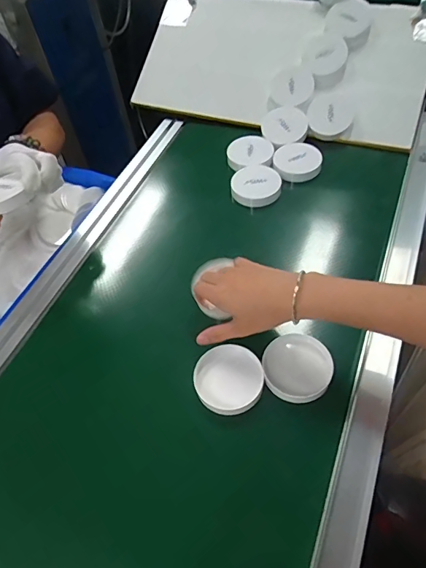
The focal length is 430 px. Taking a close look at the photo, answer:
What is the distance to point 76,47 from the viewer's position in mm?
1130

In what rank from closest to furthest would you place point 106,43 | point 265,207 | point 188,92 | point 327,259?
point 265,207
point 327,259
point 188,92
point 106,43

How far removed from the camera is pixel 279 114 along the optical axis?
72.9 centimetres

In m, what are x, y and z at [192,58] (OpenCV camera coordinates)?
(-0.049, -0.535, 1.011)

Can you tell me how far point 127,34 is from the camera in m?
1.380

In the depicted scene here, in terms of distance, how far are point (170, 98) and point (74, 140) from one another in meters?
0.312

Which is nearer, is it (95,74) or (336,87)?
(336,87)

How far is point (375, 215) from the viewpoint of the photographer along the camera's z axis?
690 mm

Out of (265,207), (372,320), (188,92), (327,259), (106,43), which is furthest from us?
(106,43)

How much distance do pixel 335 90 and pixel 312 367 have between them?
0.513 metres

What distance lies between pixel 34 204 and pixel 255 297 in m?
0.518

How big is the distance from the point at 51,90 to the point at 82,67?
39.8cm

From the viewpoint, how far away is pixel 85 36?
3.757 ft

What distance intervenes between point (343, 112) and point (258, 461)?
585 millimetres

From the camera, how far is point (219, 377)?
1.609 feet

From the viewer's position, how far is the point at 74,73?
3.760ft

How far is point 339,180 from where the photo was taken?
2.266ft

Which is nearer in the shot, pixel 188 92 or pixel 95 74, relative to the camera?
pixel 188 92

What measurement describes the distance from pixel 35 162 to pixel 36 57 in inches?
23.46

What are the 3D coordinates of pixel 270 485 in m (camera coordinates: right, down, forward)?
(0.061, 0.211, 0.447)

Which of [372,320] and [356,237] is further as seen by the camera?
[356,237]

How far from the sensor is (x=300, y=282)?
433mm

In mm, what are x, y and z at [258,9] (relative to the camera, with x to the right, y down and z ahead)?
(91, -546, 851)
